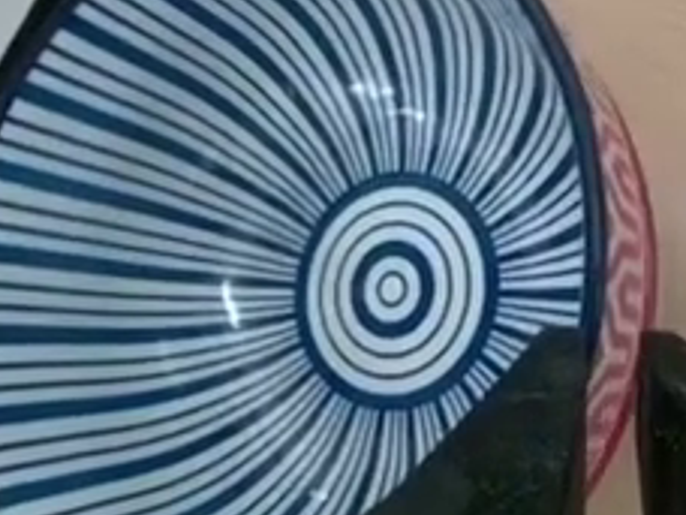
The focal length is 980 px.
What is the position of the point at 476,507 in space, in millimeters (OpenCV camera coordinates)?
(9, 17, 66)

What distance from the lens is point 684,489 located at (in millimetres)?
84

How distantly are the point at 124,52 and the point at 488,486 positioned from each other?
0.136 meters

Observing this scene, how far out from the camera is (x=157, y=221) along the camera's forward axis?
193 mm

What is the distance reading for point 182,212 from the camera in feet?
0.635

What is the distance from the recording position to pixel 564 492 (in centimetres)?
7.0

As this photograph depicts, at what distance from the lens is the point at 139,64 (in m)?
0.185

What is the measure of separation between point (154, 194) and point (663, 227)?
4.14 inches

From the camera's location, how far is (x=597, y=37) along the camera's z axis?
0.710 ft

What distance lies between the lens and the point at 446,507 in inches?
2.61

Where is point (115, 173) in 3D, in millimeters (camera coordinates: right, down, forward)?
(-41, -16, 190)

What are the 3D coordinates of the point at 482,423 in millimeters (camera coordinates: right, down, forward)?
(12, 14, 80)

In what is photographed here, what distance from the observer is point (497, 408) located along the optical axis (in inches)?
3.26

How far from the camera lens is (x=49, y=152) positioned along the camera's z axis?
187 mm
